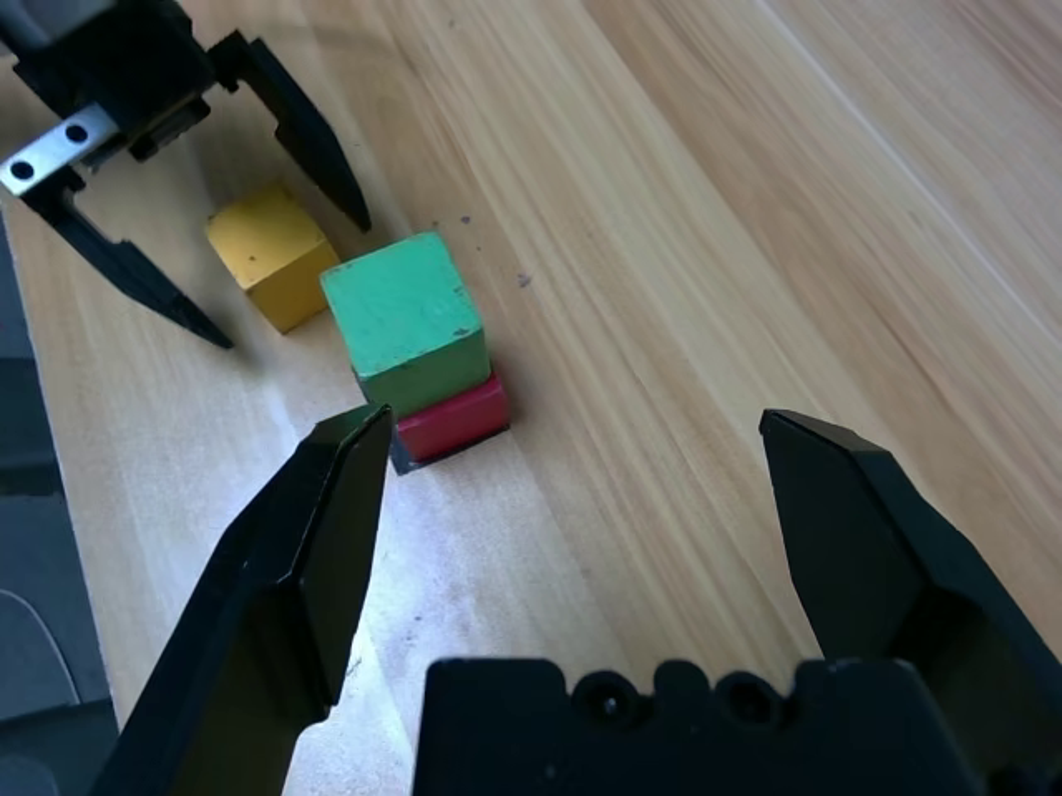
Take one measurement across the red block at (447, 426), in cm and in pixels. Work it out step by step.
Physical span ≈ 4.2 cm
Endpoints: (404, 449), (506, 396)
Span in pixels = √((506 − 404)² + (449 − 396)²) = 115 px
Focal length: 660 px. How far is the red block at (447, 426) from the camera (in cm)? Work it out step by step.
Distance from the camera = focal length × physical span ÷ span in pixels = 660 × 4.2 ÷ 115 = 24.1 cm
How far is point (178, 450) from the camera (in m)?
0.26
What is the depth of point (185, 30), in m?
0.22
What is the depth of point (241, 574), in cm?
7.9
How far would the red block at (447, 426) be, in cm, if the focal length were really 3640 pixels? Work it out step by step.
Distance from the camera = focal length × physical span ÷ span in pixels = 3640 × 4.2 ÷ 115 = 132.9 cm
